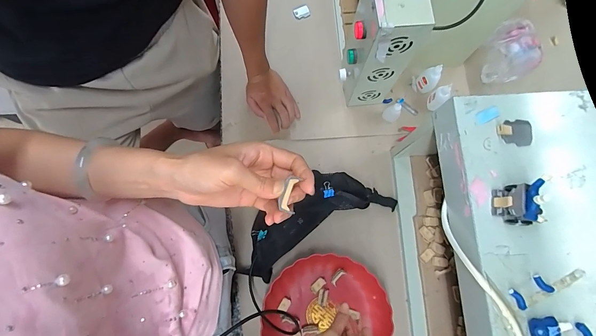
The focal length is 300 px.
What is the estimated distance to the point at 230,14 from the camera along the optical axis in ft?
1.720

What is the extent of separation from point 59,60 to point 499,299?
0.685 meters

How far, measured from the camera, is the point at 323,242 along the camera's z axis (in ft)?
2.116

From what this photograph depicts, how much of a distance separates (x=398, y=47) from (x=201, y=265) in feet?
1.438

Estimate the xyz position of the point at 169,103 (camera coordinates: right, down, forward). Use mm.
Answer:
(-299, -150, 694)

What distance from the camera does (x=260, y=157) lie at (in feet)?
0.943

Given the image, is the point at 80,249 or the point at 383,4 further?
the point at 383,4

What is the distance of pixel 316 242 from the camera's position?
2.113 ft

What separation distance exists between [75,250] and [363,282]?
1.715 feet

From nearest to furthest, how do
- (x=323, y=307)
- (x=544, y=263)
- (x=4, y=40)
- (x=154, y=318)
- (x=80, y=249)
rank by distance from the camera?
(x=80, y=249) → (x=154, y=318) → (x=544, y=263) → (x=4, y=40) → (x=323, y=307)

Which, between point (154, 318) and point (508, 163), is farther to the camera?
point (508, 163)

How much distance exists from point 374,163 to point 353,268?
9.19 inches

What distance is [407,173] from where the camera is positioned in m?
0.668

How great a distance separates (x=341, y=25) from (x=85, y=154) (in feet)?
2.144

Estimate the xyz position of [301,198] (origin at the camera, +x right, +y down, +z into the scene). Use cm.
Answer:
(0.3, 2.9, 28.6)

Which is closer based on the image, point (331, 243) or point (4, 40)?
point (4, 40)

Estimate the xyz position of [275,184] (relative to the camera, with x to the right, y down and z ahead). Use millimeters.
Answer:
(-21, 16, 275)

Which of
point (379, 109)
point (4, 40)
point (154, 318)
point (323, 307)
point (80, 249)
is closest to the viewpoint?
point (80, 249)

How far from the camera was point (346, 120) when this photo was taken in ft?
2.288

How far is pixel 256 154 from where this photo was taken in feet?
0.931

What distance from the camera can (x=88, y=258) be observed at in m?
0.240

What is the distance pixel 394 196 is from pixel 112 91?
2.003 feet

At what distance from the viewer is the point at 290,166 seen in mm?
296
